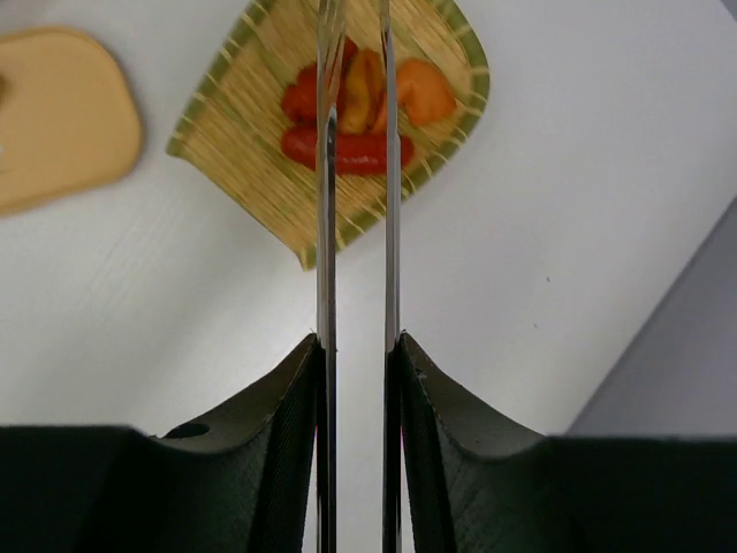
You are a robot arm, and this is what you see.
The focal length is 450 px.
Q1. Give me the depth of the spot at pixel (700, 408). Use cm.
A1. 39 centimeters.

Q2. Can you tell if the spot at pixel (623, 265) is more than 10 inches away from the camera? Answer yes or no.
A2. Yes.

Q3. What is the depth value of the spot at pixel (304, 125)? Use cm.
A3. 31 centimeters.

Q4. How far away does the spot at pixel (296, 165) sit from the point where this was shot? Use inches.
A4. 13 inches.

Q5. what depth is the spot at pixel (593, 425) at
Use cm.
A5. 44 centimeters.

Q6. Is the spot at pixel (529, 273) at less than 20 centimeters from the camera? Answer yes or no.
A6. No.

